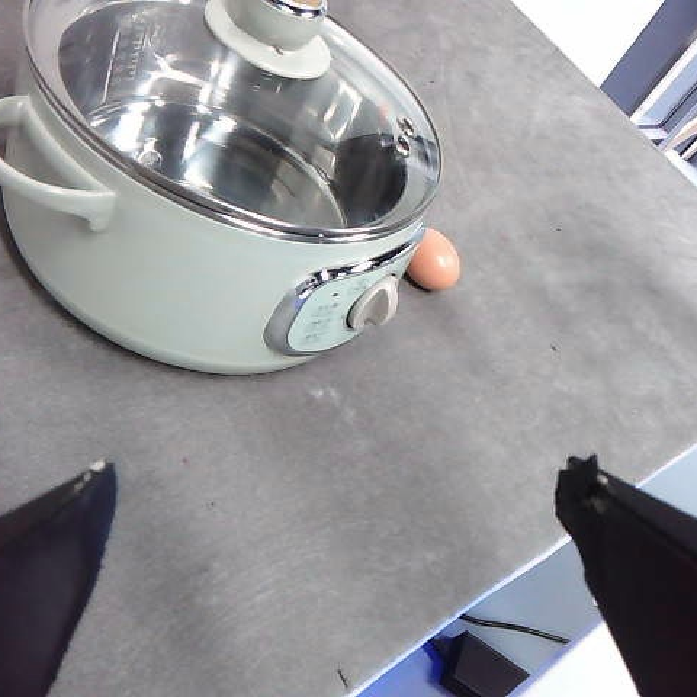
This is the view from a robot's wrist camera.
Align with the lid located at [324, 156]: left or right?
Left
Closer to the TCP: the knob located at [376, 305] or the pot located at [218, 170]?
The knob
In the wrist-mounted camera's picture, how far above or below the tool's aim does the lid appear?
Up 3.5 centimetres
Are my finger tips less than 90 centimetres off from the egg?
Yes
How far does the lid lie from the point of view of this shot?
48.3 centimetres
